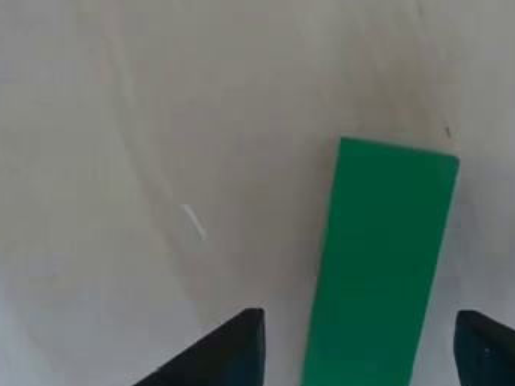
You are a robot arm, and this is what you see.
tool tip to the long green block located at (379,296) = 10 millimeters
